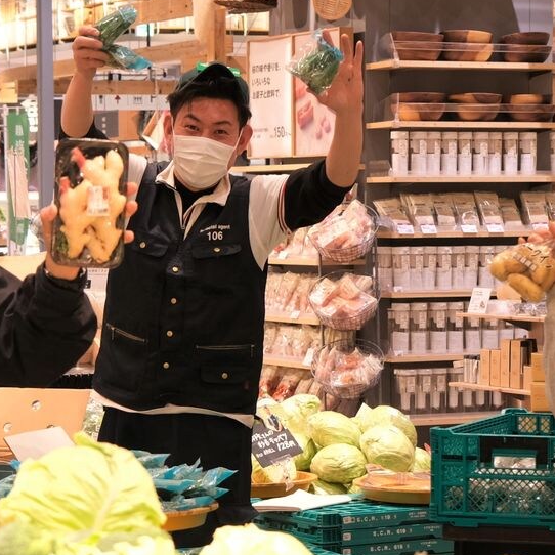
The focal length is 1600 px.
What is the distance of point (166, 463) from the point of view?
410cm

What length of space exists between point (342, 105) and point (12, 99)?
1816 cm

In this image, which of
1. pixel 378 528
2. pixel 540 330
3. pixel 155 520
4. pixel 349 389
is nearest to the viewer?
pixel 155 520

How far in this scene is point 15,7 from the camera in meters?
19.3

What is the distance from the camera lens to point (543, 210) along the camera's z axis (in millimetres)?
9674

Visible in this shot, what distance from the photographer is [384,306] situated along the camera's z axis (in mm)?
9414

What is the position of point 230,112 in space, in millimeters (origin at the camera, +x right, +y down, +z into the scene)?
(-125, -439, 4296)

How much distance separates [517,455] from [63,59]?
1808 centimetres

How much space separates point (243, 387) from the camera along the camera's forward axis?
4220mm

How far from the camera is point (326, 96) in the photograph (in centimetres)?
416

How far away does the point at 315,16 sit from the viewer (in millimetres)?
9885

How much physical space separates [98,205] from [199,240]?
1.60 m

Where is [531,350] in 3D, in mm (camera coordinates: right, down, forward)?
(1147, 332, 7262)

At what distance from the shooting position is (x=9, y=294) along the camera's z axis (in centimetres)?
319

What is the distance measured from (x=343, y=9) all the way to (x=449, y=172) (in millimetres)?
1125

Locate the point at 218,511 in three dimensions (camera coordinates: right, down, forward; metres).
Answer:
(-0.15, 0.61, 4.18)

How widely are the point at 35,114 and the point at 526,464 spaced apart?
527 inches

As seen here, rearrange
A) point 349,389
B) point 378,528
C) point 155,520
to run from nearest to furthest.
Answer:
point 155,520 < point 378,528 < point 349,389

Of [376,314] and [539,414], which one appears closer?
[539,414]

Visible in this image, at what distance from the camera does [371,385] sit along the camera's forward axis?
9.10 meters

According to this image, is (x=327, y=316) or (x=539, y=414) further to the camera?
(x=327, y=316)

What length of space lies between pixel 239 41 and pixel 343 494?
10.7 m

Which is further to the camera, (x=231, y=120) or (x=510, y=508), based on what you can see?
(x=510, y=508)
